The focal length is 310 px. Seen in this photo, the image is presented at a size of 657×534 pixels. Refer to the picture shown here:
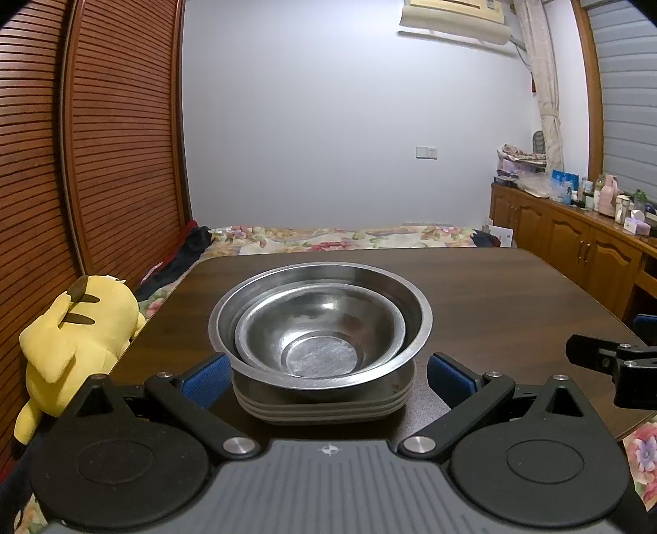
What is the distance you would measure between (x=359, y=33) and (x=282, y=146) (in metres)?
1.092

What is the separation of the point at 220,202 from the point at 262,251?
1.155 m

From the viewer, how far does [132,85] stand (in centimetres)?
76.2

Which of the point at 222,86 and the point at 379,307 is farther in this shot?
the point at 222,86

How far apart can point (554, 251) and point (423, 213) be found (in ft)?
3.573

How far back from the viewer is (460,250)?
22.61 inches

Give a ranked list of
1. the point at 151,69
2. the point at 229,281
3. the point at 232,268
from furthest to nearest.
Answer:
the point at 151,69
the point at 232,268
the point at 229,281

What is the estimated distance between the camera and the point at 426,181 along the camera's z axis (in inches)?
86.16

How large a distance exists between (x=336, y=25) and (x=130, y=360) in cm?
244.7

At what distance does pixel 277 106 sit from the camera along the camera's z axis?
193.4 cm

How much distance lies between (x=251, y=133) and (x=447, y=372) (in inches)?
91.43

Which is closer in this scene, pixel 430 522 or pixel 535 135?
pixel 430 522

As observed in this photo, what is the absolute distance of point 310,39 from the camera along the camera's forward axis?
170.4cm

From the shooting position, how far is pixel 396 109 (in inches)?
76.98

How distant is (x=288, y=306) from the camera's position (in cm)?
28.8

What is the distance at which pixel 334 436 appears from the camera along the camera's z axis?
0.213 metres

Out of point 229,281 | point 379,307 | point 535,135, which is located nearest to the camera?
point 379,307

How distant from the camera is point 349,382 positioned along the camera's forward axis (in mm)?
174

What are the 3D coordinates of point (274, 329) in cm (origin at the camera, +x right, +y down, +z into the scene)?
(-5.3, 3.9, 27.0)

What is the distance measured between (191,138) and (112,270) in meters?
1.666

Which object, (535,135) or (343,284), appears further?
(535,135)

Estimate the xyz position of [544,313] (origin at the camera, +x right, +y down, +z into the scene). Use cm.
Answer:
(29.3, 3.8, 35.1)

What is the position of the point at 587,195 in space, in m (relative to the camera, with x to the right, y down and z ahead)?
(1.577, -0.561, 1.347)
